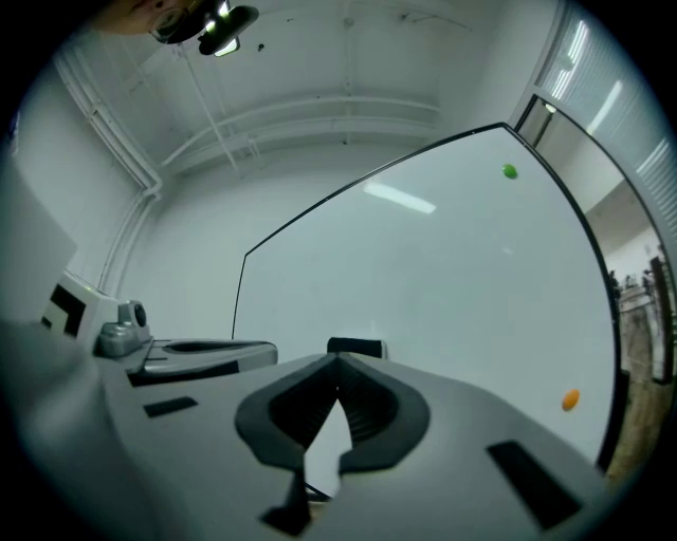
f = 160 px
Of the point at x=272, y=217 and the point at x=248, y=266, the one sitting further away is the point at x=272, y=217.
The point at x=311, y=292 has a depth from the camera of 416 millimetres.
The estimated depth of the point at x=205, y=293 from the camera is 1114 millimetres.
